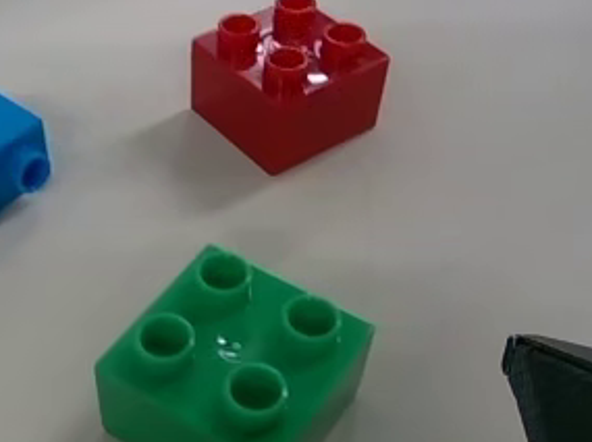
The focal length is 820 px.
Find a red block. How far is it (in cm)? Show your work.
Position in the image: (287, 77)
Endpoints: (207, 118), (366, 38)
Apparent size = sqrt((366 - 207)^2 + (118 - 38)^2) = 178 px
Real size ≈ 3.9 cm
Distance from the camera = focal length * real size / apparent size = 820 * 3.9 / 178 = 18.0 cm
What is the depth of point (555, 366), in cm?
9.3
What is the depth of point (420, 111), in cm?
18.7
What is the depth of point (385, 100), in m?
0.190
